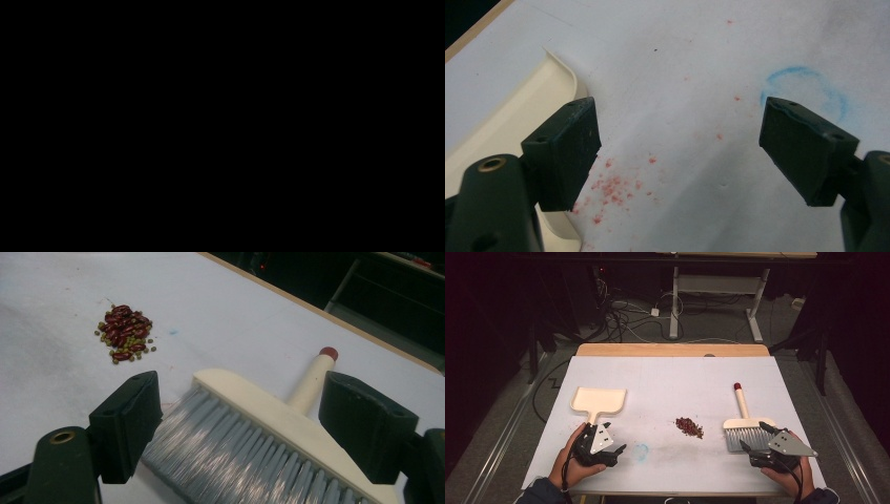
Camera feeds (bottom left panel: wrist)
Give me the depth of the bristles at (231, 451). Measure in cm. It's roughly 14.8 centimeters from the lens.
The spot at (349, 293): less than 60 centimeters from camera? nope
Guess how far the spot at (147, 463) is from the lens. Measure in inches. Looks like 5.3 inches.
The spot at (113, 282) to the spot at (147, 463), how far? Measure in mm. Around 267 millimeters, point to point.
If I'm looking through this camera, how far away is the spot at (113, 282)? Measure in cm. That's 30.6 centimeters.
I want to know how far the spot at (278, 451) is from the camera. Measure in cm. The depth is 15.5 centimeters.
